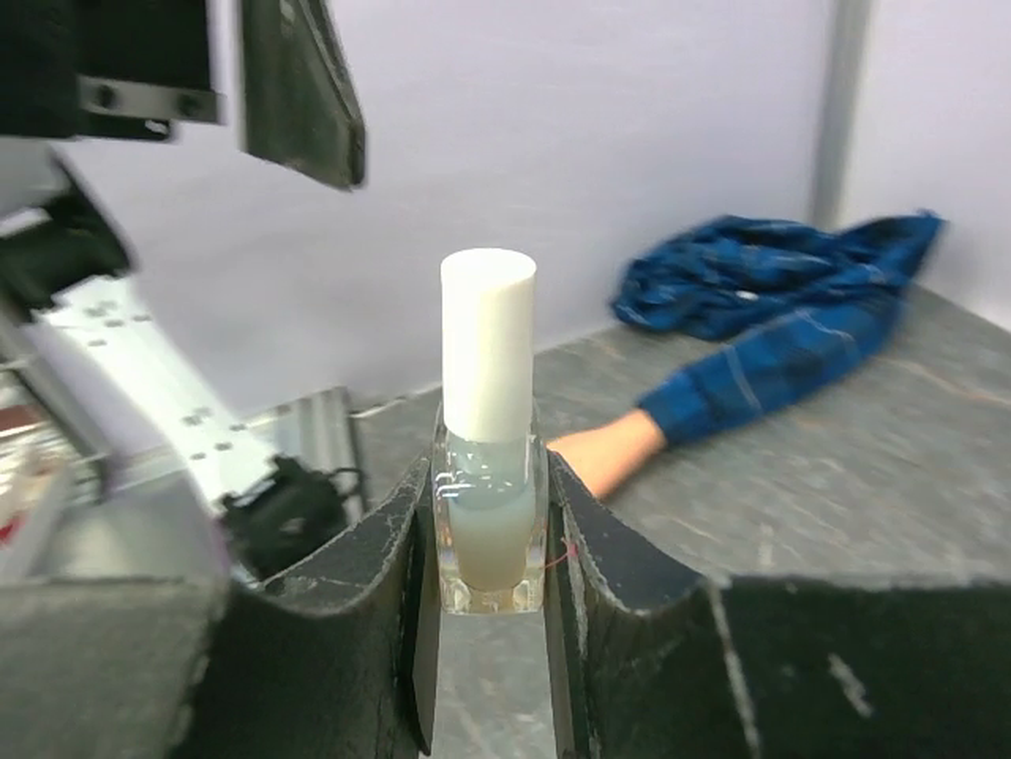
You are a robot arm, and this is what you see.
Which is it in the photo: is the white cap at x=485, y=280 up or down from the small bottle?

up

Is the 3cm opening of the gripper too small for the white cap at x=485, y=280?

no

